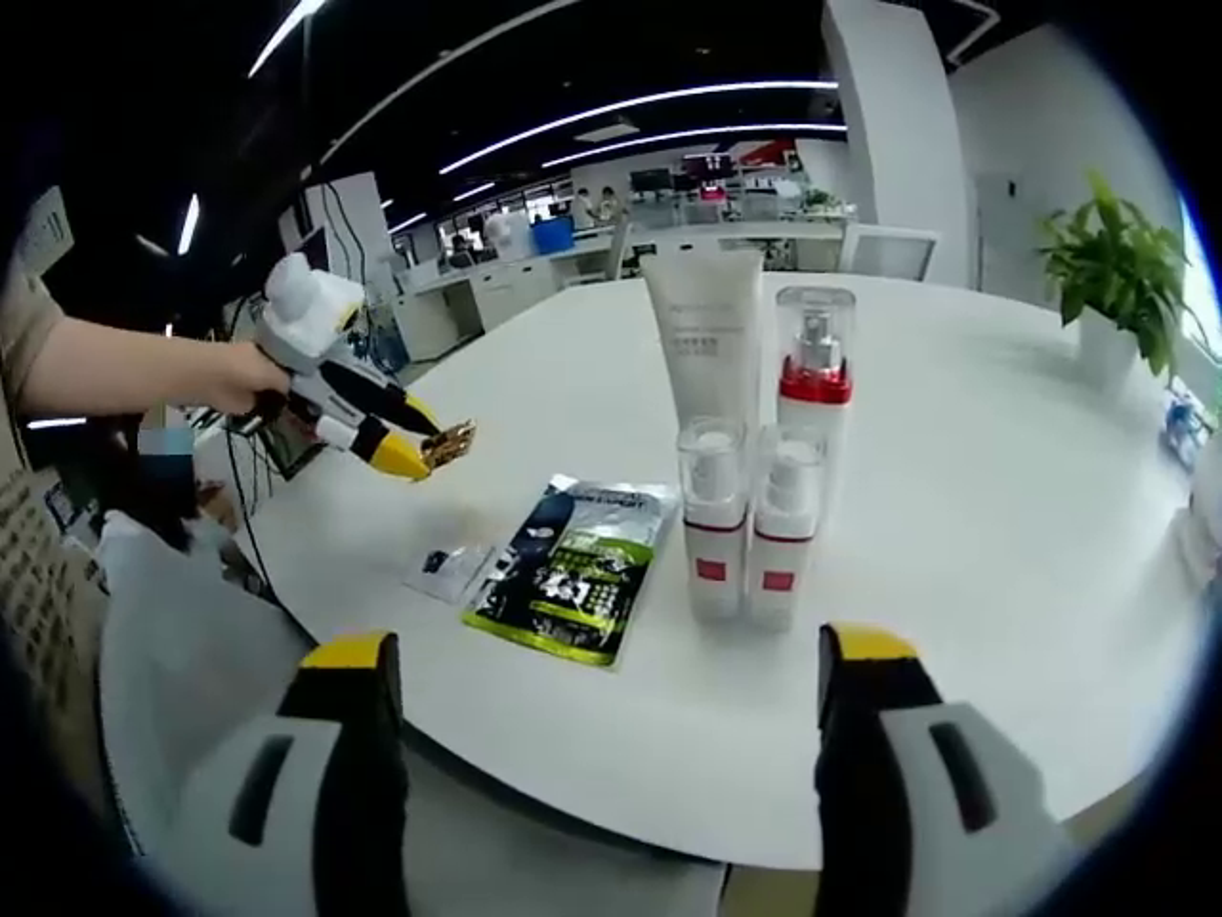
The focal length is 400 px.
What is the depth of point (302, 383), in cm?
23.3
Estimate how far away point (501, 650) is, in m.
0.228
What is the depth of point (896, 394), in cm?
36.8
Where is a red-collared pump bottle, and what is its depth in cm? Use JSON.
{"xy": [711, 440], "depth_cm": 16.4}
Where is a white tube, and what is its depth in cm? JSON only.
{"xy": [707, 295], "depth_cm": 17.7}
